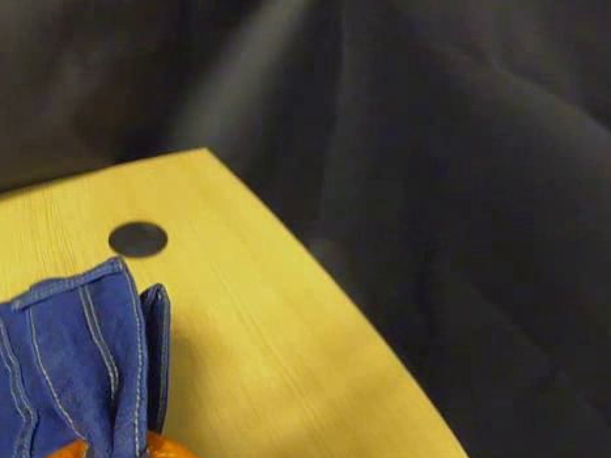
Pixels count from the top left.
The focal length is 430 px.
Input: From the camera, how far is the spot at (304, 423)? Use mm. Answer in JSON.
Output: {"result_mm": 230}
Input: Quick one: depth of the counter near (325, 395)? Use mm. Answer in JSON.
Output: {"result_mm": 248}
Input: For this image, determine the depth of the spot at (275, 446). Use mm. Answer in JSON.
Output: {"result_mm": 212}
Input: What's the distance from my viewpoint to the spot at (433, 431)? Use mm. Answer in JSON.
Output: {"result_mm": 245}
